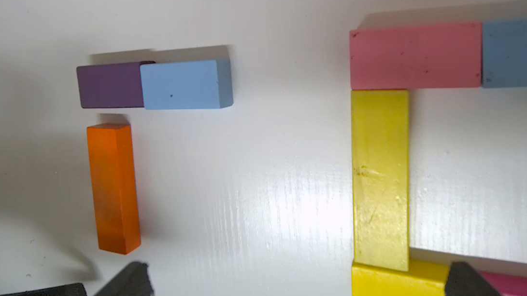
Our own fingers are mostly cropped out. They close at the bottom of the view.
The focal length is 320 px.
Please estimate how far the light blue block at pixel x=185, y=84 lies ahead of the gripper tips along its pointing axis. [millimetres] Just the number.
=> 123
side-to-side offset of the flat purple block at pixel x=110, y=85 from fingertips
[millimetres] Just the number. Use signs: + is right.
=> -126
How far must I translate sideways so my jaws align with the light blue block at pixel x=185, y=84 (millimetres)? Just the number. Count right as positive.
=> -67
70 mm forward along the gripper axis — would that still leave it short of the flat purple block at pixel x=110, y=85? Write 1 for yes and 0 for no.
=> 1
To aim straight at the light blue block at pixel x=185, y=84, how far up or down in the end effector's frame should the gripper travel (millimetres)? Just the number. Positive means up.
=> +7
